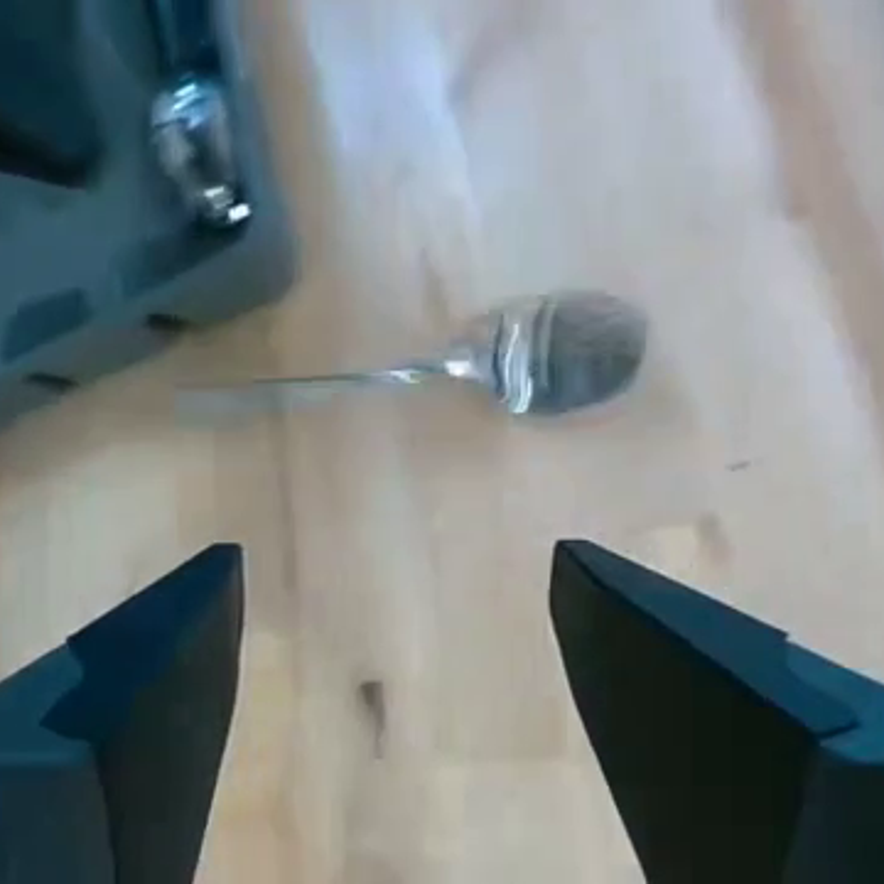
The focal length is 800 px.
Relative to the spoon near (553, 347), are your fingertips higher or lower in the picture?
Lower.

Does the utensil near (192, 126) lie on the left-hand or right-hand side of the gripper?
Left.

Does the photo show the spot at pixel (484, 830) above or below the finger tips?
Below.

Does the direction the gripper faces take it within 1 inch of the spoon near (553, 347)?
No.

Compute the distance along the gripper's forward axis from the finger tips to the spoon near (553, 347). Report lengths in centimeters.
~14.4 centimeters.

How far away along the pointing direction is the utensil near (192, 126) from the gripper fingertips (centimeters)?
~23.8 centimeters.

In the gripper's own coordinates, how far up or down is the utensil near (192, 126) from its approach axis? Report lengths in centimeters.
6.3 centimeters up.

